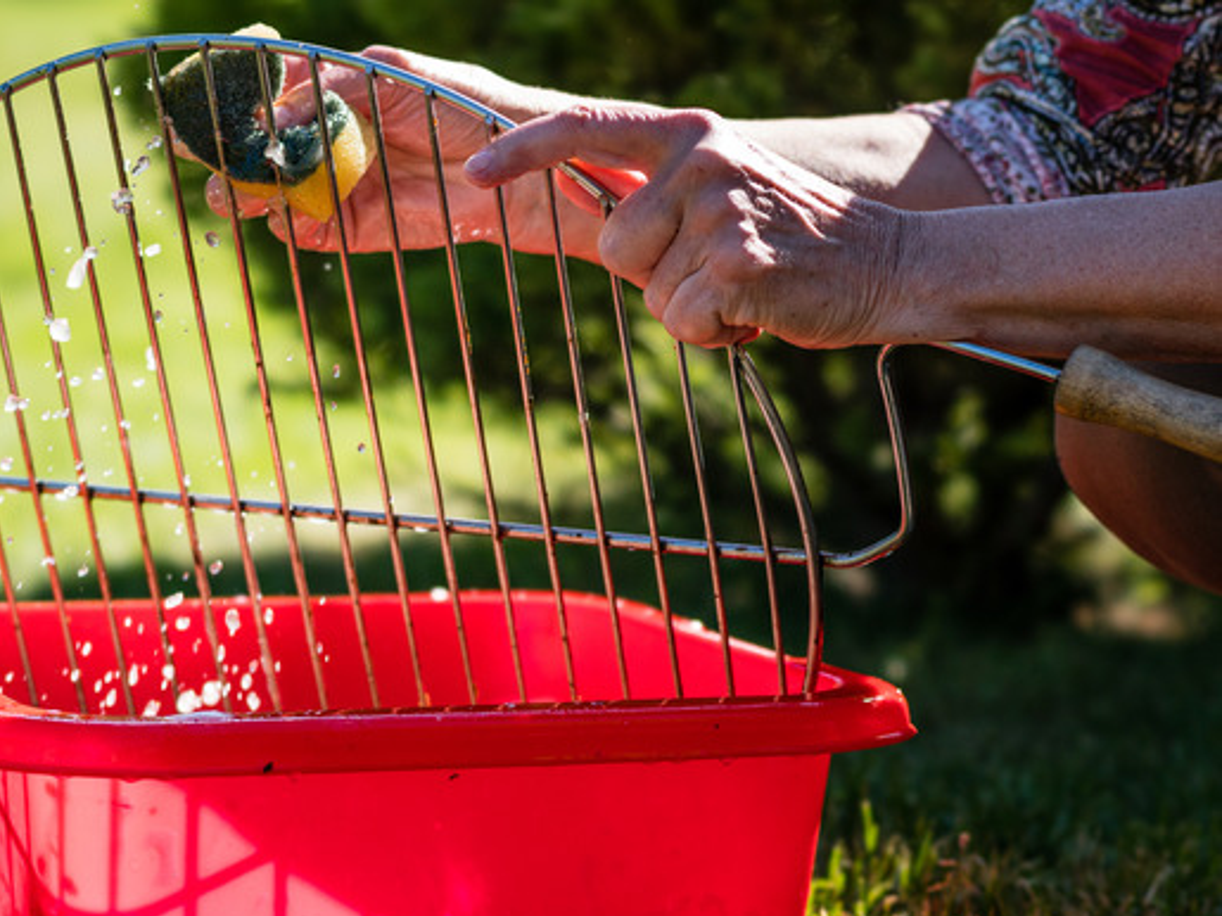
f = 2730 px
1. Which has the lower depth value, the point at (x=373, y=822) or the point at (x=1116, y=3)?
(A) the point at (x=373, y=822)
(B) the point at (x=1116, y=3)
(A) the point at (x=373, y=822)
2. Camera-to-yellow sponge @ (x=255, y=134) range?
(A) 183.5cm
(B) 111.3cm
(C) 67.5cm
(D) 40.9cm
(B) 111.3cm
3. how far is the yellow sponge @ (x=255, y=134) from the point at (x=309, y=653) in real life
(A) 17.1cm
(B) 31.9cm
(B) 31.9cm
4. what is distance of the point at (x=309, y=653) to the camera
(A) 238.6cm
(B) 134.0cm
(B) 134.0cm
5. Give me the range from the camera to the point at (x=418, y=864).
(A) 51.3cm
(B) 74.4cm
(C) 108.0cm
(C) 108.0cm
